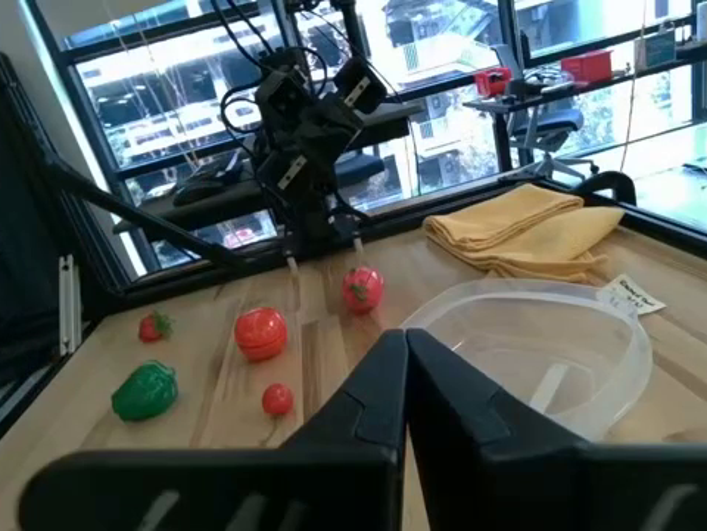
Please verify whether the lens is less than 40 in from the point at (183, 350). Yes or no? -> Yes
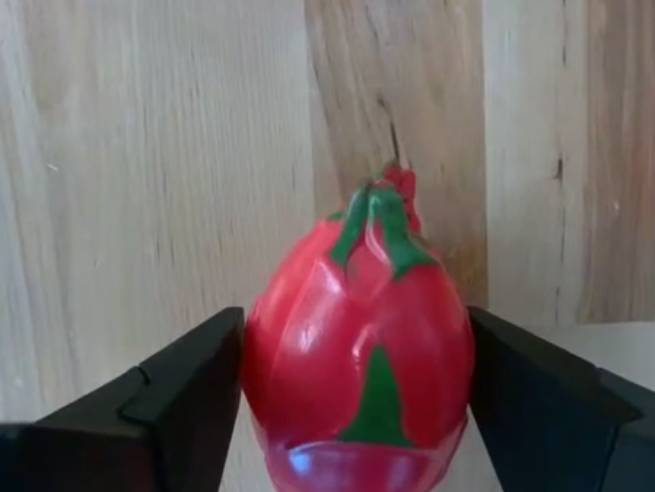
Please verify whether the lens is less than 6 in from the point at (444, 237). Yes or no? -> Yes
